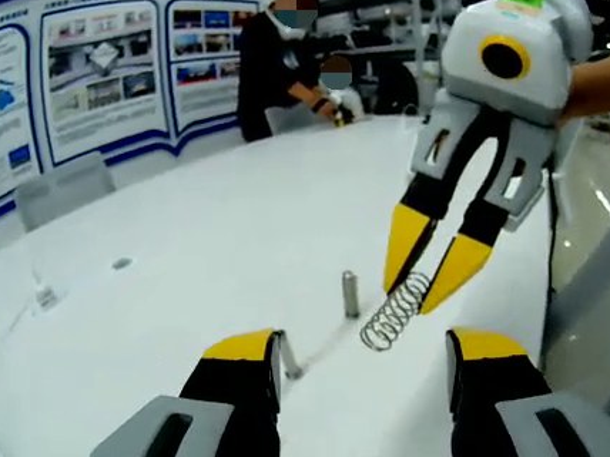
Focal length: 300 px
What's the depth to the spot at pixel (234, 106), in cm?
242.9 centimetres
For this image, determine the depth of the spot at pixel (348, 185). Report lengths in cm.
68.1 centimetres
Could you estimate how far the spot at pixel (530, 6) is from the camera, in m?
0.087 metres
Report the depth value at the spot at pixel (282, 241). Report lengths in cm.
49.0 centimetres
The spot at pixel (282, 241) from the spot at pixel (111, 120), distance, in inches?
77.2 inches
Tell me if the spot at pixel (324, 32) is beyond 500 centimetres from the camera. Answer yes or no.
No
